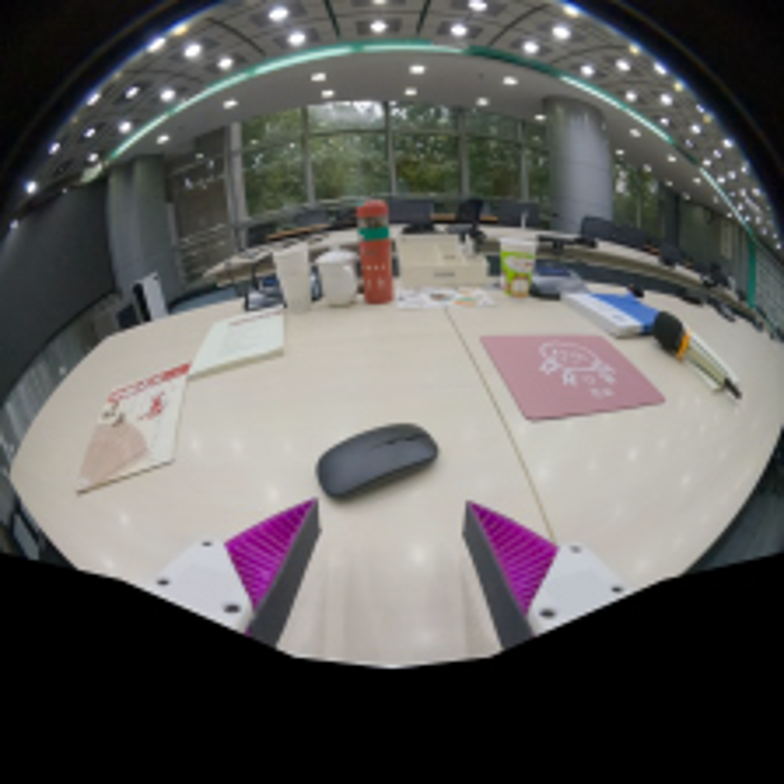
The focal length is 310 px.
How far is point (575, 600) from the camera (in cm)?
6.2
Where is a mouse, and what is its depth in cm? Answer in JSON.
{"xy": [376, 460], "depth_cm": 25.5}
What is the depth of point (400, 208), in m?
2.459
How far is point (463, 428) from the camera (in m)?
0.314
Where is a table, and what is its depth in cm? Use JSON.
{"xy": [351, 379], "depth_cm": 40.5}
